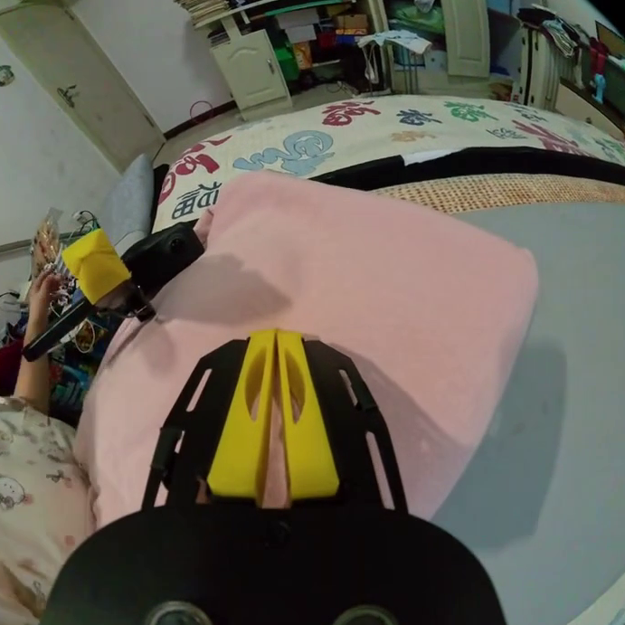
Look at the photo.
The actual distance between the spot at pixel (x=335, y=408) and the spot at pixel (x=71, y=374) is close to 1.335 metres.
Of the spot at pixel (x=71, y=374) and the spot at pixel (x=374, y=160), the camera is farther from the spot at pixel (x=71, y=374).
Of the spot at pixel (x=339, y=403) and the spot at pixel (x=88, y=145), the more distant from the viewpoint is the spot at pixel (x=88, y=145).
